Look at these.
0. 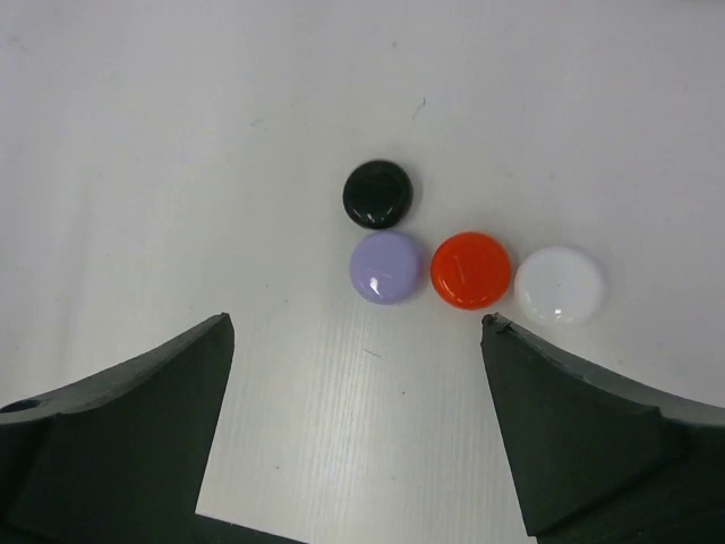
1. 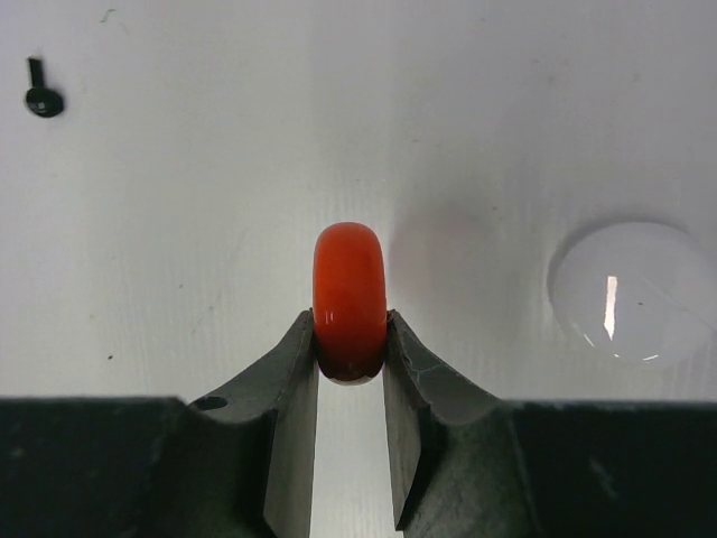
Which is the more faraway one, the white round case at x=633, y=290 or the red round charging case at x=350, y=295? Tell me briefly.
Looks like the white round case.
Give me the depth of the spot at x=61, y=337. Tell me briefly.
About 26 centimetres from the camera.
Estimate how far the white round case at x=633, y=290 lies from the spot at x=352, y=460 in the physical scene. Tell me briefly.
Straight line: 14 centimetres.
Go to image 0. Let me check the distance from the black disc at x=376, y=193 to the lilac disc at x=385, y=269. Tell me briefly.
Close to 5 centimetres.
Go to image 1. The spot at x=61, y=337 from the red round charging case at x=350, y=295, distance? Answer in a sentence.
The distance is about 23 centimetres.
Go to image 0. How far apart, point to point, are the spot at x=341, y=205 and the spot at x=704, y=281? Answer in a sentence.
My estimate is 23 centimetres.
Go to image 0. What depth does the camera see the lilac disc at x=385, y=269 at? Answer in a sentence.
I'd estimate 30 centimetres.
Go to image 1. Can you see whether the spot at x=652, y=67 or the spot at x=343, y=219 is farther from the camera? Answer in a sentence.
It's the spot at x=343, y=219.
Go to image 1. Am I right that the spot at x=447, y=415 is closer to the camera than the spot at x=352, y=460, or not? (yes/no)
Yes
